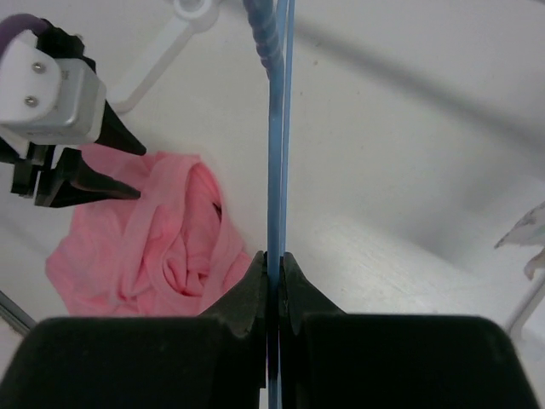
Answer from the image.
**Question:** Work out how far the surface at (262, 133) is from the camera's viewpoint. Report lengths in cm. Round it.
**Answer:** 43 cm from the camera.

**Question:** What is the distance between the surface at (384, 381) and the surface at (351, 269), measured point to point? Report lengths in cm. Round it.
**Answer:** Looks like 37 cm.

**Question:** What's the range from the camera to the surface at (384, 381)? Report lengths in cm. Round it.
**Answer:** I'd estimate 3 cm.

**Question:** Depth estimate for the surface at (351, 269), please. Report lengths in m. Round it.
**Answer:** It's 0.39 m away.

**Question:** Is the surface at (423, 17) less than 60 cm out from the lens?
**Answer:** Yes.

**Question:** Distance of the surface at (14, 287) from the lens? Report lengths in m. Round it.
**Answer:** Maybe 0.44 m.

